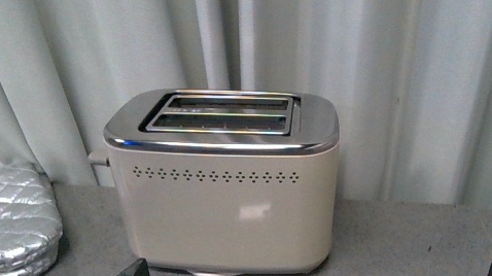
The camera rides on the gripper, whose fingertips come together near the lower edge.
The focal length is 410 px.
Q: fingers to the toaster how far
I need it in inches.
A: Around 12.6 in
